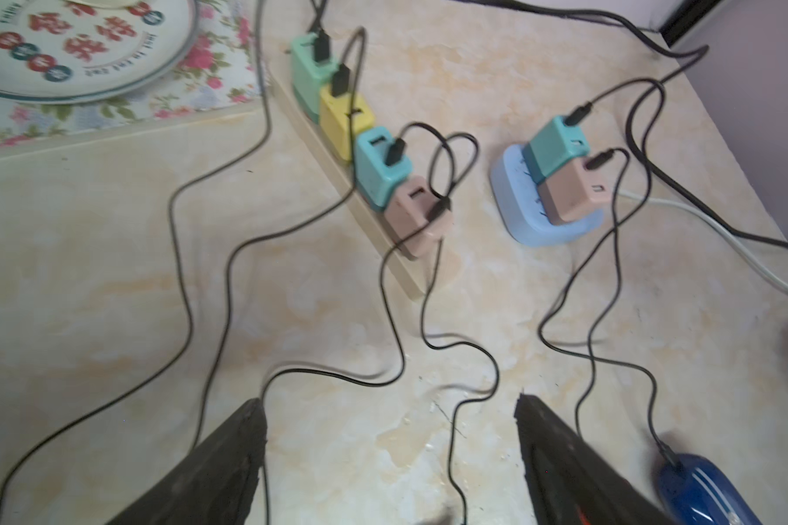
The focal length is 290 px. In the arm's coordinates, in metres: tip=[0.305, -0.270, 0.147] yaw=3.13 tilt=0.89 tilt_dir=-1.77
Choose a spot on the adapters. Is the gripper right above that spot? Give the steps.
Adapters: at (375, 177)
Spot straight below the gripper: (345, 401)
Gap right in the picture ≈ 0.006 m
Gap up in the picture ≈ 0.131 m
Picture right, in the arm's axes = (cos(yaw), sin(yaw)) = (cos(3.13), sin(3.13)) = (-1.000, 0.012)
Picture up, in the arm's axes = (-sin(yaw), cos(yaw)) = (-0.012, -1.000)
Move = gap right × picture right + gap up × picture up = 0.006 × (-1.000, 0.012) + 0.131 × (-0.012, -1.000) = (-0.008, -0.131) m
Target = tip + move = (0.305, -0.270) + (-0.008, -0.131) = (0.297, -0.401) m
Distance to move = √((-0.008)² + (-0.131)²) = 0.131 m
Lined up (within 0.02 m)? 0.131 ≥ 0.02, so no
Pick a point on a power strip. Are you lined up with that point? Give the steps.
Power strip: at (405, 277)
Spot straight below the gripper: (345, 401)
Gap right in the picture ≈ 0.042 m
Gap up in the picture ≈ 0.085 m
Picture right, in the arm's axes = (cos(yaw), sin(yaw)) = (cos(3.13), sin(3.13)) = (-1.000, 0.012)
Picture up, in the arm's axes = (-sin(yaw), cos(yaw)) = (-0.012, -1.000)
Move = gap right × picture right + gap up × picture up = 0.042 × (-1.000, 0.012) + 0.085 × (-0.012, -1.000) = (-0.043, -0.084) m
Target = tip + move = (0.305, -0.270) + (-0.043, -0.084) = (0.262, -0.354) m
Distance to move = √((-0.043)² + (-0.084)²) = 0.094 m
Lined up (within 0.02 m)? 0.094 ≥ 0.02, so no
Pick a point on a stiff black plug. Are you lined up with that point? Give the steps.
Stiff black plug: at (396, 152)
Spot straight below the gripper: (345, 401)
Gap right in the picture ≈ 0.016 m
Gap up in the picture ≈ 0.137 m
Picture right, in the arm's axes = (cos(yaw), sin(yaw)) = (cos(3.13), sin(3.13)) = (-1.000, 0.012)
Picture up, in the arm's axes = (-sin(yaw), cos(yaw)) = (-0.012, -1.000)
Move = gap right × picture right + gap up × picture up = 0.016 × (-1.000, 0.012) + 0.137 × (-0.012, -1.000) = (-0.018, -0.137) m
Target = tip + move = (0.305, -0.270) + (-0.018, -0.137) = (0.287, -0.407) m
Distance to move = √((-0.018)² + (-0.137)²) = 0.138 m
Lined up (within 0.02 m)? 0.138 ≥ 0.02, so no
